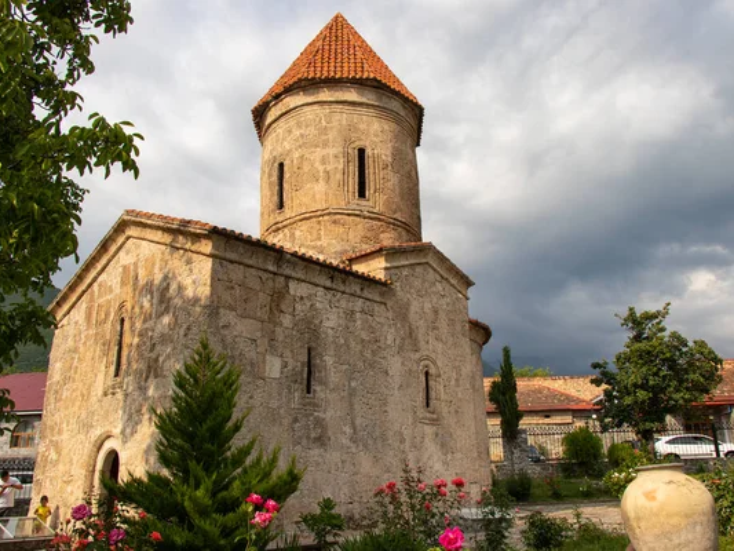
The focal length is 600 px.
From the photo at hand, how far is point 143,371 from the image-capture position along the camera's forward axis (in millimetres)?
7777

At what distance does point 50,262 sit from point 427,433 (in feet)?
20.4

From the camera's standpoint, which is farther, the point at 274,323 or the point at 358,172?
the point at 358,172

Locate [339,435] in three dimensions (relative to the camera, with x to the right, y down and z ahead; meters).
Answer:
(-0.38, 2.23, 8.35)

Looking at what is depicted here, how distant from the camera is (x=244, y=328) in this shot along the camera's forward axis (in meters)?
7.68

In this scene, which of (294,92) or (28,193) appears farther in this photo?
(294,92)

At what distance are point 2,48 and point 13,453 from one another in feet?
76.3

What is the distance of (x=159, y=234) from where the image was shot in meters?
8.24

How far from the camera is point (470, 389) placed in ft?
35.8

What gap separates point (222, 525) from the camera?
15.8ft

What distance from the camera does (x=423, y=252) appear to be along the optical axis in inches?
407

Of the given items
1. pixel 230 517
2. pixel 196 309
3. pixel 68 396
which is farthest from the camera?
pixel 68 396

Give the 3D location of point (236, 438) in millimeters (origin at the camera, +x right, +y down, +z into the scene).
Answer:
(-1559, 1945, 7177)

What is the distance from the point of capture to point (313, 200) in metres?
11.6

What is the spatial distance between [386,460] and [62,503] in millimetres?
4703

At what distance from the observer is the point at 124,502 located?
18.0 feet

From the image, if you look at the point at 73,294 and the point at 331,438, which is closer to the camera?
the point at 331,438

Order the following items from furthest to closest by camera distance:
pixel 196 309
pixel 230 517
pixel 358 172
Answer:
pixel 358 172, pixel 196 309, pixel 230 517

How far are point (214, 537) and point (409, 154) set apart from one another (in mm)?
9357

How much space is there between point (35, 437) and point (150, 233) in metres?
19.8

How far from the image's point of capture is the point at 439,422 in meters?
9.92

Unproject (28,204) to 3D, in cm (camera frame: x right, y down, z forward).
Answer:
(-274, -58, 491)

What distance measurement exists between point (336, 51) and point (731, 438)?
736 inches
